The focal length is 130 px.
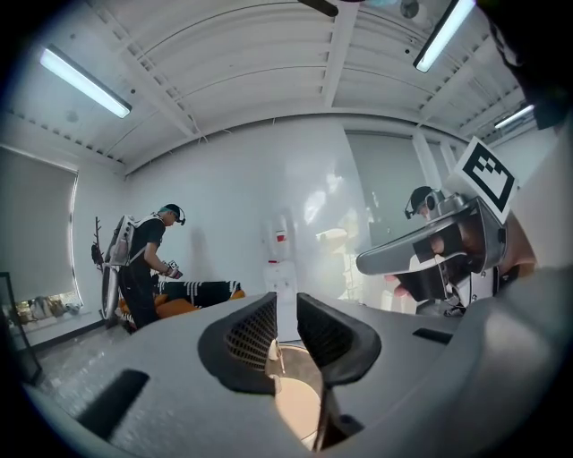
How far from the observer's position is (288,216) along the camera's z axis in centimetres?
156.6

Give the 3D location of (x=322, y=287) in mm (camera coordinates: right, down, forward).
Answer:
(435, 719, 1501)

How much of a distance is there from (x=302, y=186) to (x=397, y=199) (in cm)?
145.7

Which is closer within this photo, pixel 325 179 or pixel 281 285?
pixel 281 285

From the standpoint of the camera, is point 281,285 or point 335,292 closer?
point 281,285

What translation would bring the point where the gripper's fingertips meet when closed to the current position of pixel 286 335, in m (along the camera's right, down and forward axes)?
(-0.008, 1.068, 1.064)

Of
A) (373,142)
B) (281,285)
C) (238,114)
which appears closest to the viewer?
(281,285)

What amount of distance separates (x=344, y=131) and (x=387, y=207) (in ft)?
4.081

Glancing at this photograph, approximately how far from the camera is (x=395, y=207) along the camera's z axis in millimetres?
1650

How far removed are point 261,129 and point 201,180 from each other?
1102 millimetres

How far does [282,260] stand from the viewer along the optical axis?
4.313ft

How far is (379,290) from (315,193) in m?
1.232

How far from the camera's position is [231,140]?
1.664 metres

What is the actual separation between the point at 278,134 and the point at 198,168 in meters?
1.238

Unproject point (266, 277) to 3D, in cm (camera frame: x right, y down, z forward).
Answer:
(-18.4, 47.5, 121.7)

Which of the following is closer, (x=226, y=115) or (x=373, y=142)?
(x=226, y=115)

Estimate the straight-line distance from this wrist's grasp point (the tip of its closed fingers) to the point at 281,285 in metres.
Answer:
1.208

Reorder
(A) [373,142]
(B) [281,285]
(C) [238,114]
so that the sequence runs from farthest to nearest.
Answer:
(A) [373,142] → (C) [238,114] → (B) [281,285]

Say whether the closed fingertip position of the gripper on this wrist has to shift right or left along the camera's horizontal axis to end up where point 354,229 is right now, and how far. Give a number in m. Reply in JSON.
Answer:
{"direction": "right", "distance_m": 0.822}

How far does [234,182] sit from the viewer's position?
1621mm

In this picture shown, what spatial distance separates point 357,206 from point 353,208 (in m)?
0.073

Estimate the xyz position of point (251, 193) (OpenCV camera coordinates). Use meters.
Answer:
(-0.426, -0.411, 1.602)

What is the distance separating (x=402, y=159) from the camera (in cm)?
171.0

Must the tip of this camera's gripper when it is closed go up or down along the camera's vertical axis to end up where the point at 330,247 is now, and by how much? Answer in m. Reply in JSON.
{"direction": "down", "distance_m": 0.182}

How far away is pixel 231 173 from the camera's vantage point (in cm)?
163.1

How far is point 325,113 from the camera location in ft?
5.328

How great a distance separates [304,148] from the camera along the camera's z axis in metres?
1.608
